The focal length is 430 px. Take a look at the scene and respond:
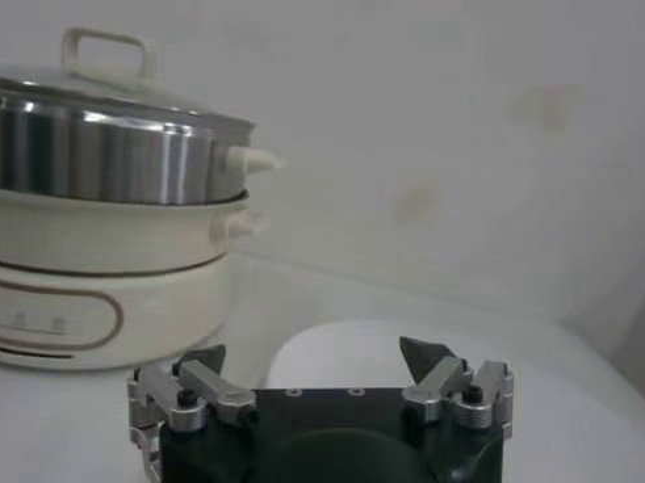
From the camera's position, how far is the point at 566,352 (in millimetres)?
598

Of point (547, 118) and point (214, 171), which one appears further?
point (547, 118)

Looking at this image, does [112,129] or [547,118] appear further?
[547,118]

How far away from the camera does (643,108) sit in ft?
2.154

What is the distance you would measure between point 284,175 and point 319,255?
0.480 ft

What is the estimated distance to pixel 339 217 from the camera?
2.370ft

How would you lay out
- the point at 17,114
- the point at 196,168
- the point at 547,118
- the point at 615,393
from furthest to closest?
the point at 547,118 > the point at 615,393 > the point at 196,168 > the point at 17,114

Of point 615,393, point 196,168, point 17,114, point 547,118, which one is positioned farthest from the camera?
point 547,118

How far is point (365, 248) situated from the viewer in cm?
72.7

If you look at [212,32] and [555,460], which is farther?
[212,32]

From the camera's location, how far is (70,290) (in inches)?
12.48

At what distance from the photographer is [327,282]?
68.3cm

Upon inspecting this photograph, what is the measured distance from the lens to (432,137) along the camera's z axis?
2.262 feet

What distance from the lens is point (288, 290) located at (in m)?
0.622

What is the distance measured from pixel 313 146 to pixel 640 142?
1.590 feet

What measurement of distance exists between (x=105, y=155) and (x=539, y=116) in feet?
2.025

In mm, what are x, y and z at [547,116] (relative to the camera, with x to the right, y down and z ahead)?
(335, -187, 669)

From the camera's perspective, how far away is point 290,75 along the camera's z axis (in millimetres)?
704

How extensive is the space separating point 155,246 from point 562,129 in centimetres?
61.8

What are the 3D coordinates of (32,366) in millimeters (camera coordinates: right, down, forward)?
(-235, 101, 331)

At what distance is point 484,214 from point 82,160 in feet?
1.928

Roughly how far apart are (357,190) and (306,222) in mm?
99

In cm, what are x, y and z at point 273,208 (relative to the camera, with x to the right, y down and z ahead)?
(-8.3, -5.6, 73.0)
